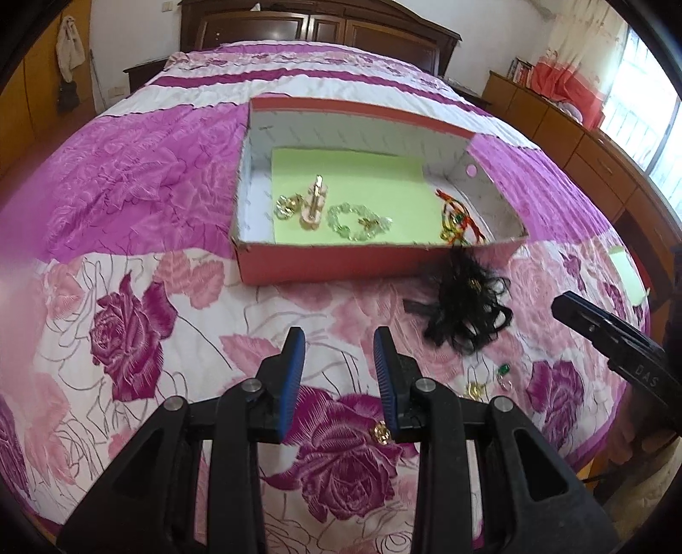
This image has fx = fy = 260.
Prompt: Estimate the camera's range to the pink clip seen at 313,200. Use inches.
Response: 9.4

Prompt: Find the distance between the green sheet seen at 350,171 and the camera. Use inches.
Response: 11.3

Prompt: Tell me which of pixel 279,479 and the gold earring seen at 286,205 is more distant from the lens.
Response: gold earring seen at 286,205

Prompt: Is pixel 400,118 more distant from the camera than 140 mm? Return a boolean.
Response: true

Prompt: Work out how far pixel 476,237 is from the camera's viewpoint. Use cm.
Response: 26.5

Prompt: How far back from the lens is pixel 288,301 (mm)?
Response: 184

